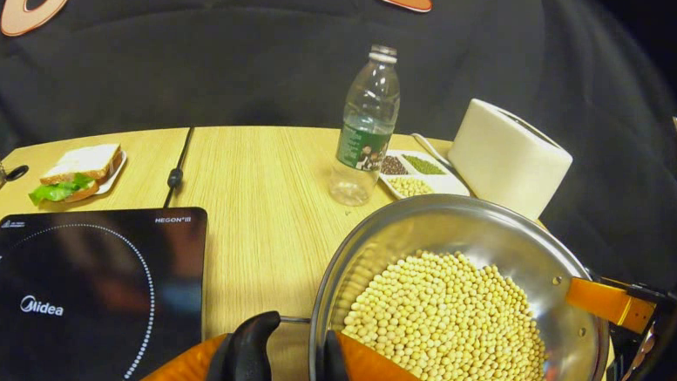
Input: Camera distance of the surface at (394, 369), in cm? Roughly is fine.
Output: 9 cm
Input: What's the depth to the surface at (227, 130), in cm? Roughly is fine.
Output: 52 cm
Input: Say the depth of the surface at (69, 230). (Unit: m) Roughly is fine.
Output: 0.17 m
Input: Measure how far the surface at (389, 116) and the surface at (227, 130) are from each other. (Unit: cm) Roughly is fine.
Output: 35 cm
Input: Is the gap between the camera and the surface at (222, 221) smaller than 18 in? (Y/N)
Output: Y
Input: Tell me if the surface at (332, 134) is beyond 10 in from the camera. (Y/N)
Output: Y
